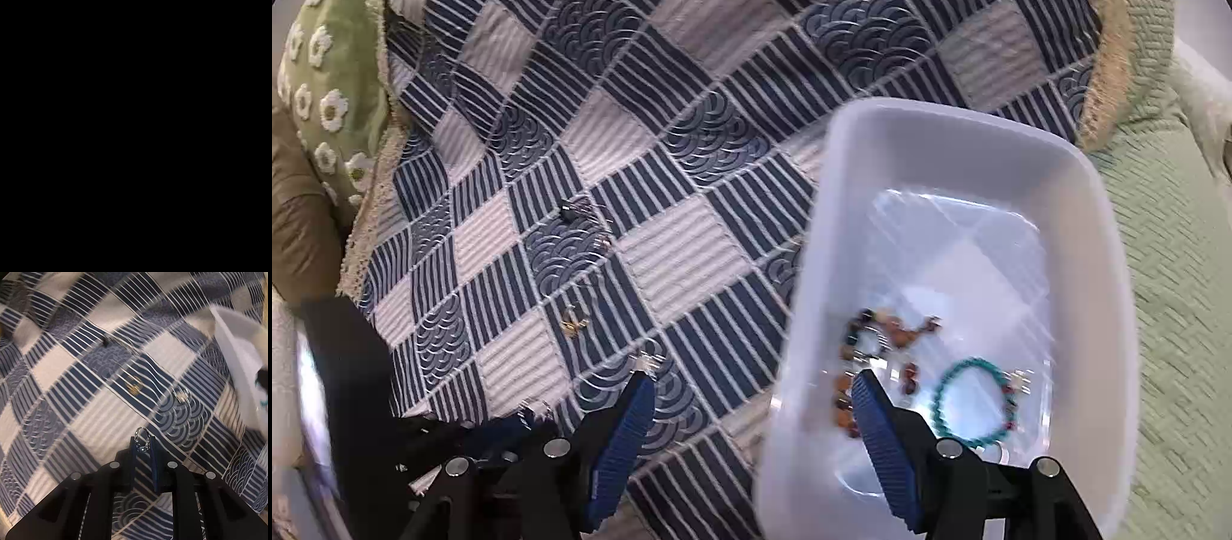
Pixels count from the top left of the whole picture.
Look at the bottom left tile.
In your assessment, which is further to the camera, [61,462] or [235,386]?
[235,386]

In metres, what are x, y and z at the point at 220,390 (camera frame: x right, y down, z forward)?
(0.145, -0.027, 0.177)

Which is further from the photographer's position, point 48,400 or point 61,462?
point 48,400

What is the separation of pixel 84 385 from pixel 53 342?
0.447 ft

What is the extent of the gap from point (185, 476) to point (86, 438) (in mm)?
125

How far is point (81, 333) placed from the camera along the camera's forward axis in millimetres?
200

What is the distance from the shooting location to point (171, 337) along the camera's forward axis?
0.202 metres

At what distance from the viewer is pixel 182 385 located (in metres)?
0.175

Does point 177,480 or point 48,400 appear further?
point 48,400

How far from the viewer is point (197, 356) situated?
7.63 inches

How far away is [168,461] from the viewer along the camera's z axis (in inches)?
3.24

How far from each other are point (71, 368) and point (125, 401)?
0.105m

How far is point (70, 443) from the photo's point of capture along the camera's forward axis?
0.480ft

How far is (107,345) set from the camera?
0.629 feet

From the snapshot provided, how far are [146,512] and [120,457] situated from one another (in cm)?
10.8

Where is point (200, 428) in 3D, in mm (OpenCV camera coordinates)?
(92, 31, 157)

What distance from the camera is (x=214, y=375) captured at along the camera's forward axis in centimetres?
18.5
